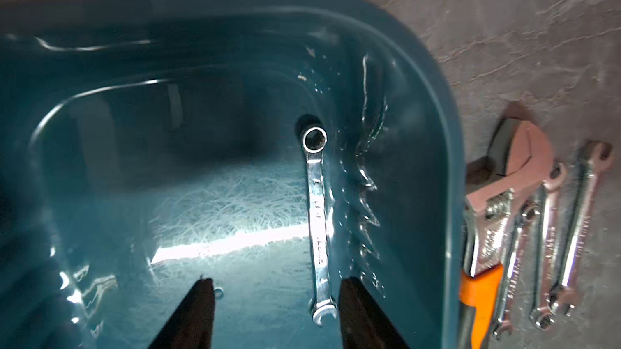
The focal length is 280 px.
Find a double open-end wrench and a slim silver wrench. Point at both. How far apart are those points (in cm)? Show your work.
Double open-end wrench: pixel (541, 315), depth ≈ 20.2 cm
Slim silver wrench: pixel (599, 156), depth ≈ 17.5 cm
Offset across the image ≈ 11.2 cm
Depth offset = 20.2 - 17.5 = 2.7 cm
Total distance = √(offset across the image² + depth offset²) = √(11.2² + 2.7²) = 11.5 cm
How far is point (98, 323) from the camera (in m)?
0.133
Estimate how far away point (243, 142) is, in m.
0.130
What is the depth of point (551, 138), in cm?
17.0
